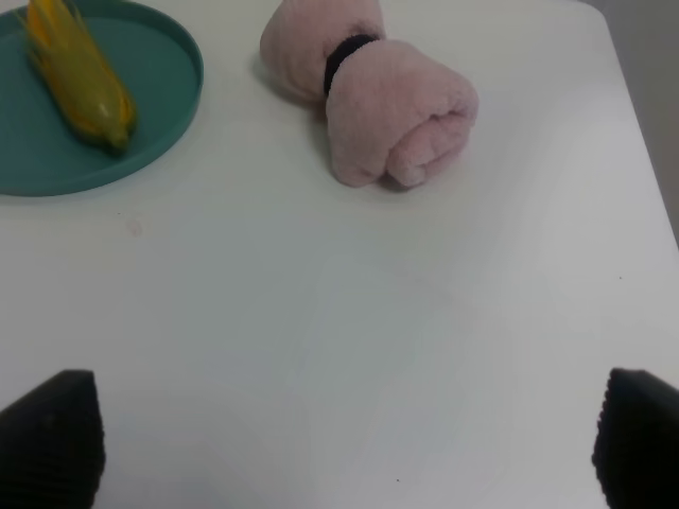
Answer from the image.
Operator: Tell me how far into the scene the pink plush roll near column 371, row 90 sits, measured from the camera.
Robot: 43.0 cm.
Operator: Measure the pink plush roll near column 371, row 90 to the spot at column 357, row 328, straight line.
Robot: 15.7 cm.
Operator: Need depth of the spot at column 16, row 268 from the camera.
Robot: 43.3 cm.
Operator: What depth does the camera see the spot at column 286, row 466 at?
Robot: 36.6 cm.
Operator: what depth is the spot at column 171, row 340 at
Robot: 40.6 cm.
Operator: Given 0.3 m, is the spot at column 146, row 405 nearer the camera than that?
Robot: No.
